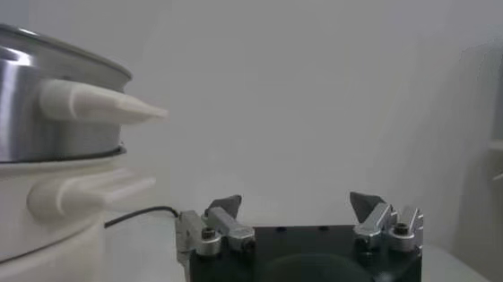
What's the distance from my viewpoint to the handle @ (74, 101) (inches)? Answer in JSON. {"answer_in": 6.8}
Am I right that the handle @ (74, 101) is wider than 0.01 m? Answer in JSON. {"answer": true}
